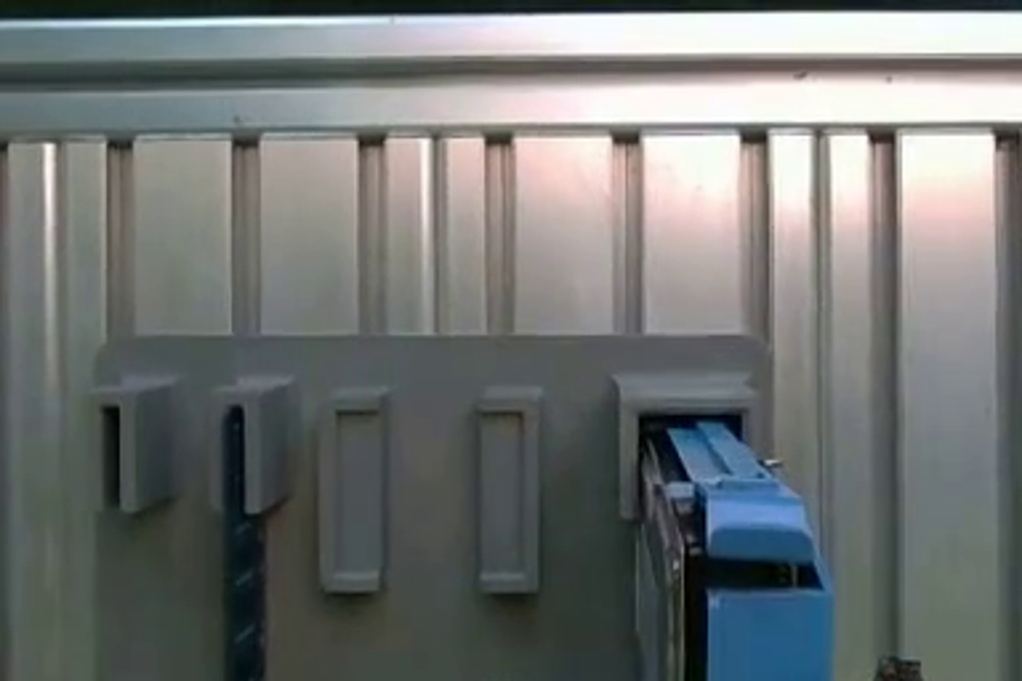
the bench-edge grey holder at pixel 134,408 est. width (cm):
2.0
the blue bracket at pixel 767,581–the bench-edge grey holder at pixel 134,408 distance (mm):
204
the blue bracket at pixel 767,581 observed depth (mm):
172
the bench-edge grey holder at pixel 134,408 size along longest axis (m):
0.038
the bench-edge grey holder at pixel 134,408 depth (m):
0.297
